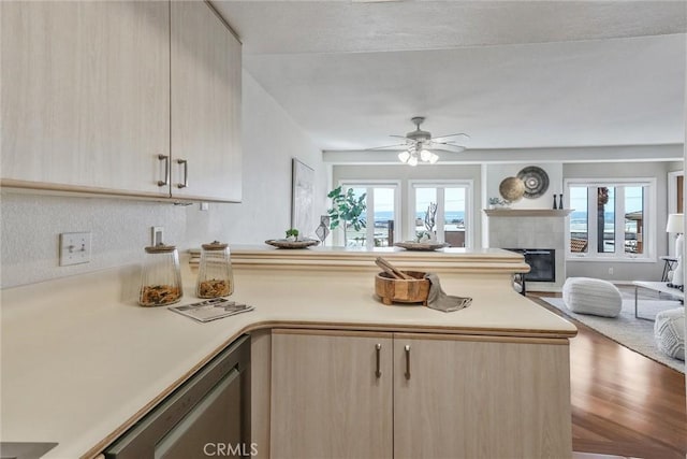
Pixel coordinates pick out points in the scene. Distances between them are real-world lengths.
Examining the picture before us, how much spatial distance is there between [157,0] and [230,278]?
1096mm

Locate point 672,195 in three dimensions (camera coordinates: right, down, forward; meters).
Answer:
(6.05, -0.63, 6.41)

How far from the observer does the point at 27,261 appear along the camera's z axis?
104 cm

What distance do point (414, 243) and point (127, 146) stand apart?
142 centimetres

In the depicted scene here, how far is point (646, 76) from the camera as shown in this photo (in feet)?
9.15

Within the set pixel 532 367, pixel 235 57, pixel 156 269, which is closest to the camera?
pixel 532 367

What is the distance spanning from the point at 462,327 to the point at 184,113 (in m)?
1.28

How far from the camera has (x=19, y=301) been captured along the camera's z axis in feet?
3.38

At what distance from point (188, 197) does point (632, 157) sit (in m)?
6.27

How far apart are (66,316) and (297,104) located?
287 cm

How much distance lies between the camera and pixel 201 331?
3.69 ft

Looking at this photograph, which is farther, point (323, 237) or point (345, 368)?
point (323, 237)

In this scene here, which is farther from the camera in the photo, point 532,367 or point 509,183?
point 509,183

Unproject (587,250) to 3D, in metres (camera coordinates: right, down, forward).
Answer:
(4.72, 0.42, 6.75)

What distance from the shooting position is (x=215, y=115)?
5.08 ft

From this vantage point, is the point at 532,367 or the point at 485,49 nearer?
the point at 532,367

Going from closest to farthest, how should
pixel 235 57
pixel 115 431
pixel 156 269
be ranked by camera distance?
pixel 115 431
pixel 156 269
pixel 235 57

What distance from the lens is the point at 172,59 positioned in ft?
4.05

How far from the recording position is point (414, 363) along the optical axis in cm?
125

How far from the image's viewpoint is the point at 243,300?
60.5 inches

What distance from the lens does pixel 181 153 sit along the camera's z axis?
1.29 meters

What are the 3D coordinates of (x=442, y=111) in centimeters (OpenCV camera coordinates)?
(104, -123, 364)

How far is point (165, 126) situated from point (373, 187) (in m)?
6.09
